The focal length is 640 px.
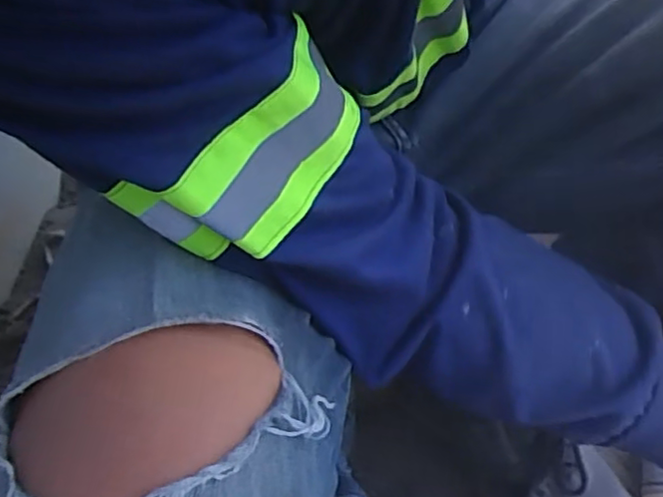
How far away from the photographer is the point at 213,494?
189mm

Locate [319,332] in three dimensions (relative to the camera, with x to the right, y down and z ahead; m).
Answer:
(-0.006, 0.039, 0.300)

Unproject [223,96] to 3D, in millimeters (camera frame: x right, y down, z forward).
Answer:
(-38, -54, 221)

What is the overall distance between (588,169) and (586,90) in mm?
47

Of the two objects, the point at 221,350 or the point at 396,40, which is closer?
the point at 221,350

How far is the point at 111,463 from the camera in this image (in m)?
0.20

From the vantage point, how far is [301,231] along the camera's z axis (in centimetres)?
26.2

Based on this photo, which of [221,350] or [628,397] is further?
[628,397]

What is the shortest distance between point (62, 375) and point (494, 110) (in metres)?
0.30

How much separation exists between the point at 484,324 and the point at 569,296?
2.27 inches

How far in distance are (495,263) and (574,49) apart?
15.3 cm

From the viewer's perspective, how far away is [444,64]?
389 millimetres

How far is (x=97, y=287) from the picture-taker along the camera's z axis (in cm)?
25.5

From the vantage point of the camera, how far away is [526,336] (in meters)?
0.33

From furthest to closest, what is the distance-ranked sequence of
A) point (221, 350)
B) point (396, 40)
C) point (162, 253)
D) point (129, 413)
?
point (396, 40) → point (162, 253) → point (221, 350) → point (129, 413)

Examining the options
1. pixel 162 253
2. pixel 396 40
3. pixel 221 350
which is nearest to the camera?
pixel 221 350

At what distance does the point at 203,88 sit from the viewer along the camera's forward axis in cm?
21.4

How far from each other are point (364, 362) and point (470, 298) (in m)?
0.06

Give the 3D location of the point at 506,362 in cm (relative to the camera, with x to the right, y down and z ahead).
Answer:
(8.8, 5.7, 33.0)

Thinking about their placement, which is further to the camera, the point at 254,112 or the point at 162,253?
the point at 162,253

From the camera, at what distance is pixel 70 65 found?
0.19m

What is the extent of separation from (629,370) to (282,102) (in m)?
0.23

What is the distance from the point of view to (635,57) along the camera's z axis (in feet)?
1.23
